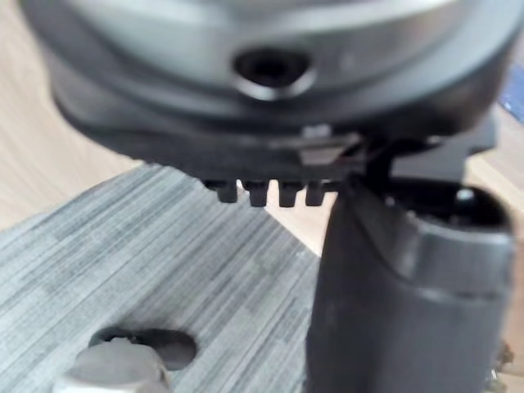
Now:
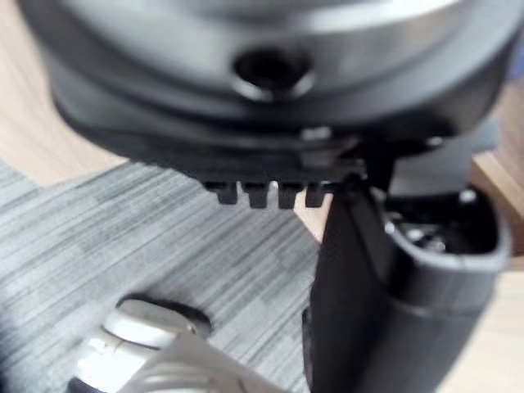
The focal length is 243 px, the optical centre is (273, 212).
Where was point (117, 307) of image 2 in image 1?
[91, 345]
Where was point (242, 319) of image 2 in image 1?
[229, 333]
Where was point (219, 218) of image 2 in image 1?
[188, 234]
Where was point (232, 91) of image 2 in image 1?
moved
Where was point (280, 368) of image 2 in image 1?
[277, 375]
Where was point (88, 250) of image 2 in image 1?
[52, 292]
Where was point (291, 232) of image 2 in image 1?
[267, 234]
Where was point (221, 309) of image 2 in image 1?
[205, 326]
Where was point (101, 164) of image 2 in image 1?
[53, 199]
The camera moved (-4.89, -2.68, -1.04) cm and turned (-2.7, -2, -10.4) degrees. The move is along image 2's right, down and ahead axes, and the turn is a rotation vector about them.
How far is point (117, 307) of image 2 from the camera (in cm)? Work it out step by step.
Match in image 1: (91, 345)
Lens distortion: small
With the camera's turn undone = (91, 345) rotated by (2.7, 2, 10.4) degrees = (89, 295)
Parallax in x = 89 - 117 = -28 px
Pixels from centre = 89 - 273 = -184 px
Depth = (focal length * move right - pixels from centre * move ahead) / parallax = (243 * (-4.89) - (-184) * (-1.04)) / (-28) = (-1188.27 - 191.36) / (-28) = -1379.63 / (-28) = 49.3 cm
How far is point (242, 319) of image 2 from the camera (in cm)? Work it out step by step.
Match in image 1: (229, 333)
Lens distortion: small
With the camera's turn undone = (229, 333) rotated by (2.7, 2, 10.4) degrees = (219, 309)
Parallax in x = 219 - 242 = -23 px
Pixels from centre = 219 - 273 = -54 px
Depth = (focal length * move right - pixels from centre * move ahead) / parallax = (243 * (-4.89) - (-54) * (-1.04)) / (-23) = (-1188.27 - 56.16) / (-23) = -1244.43 / (-23) = 54.1 cm
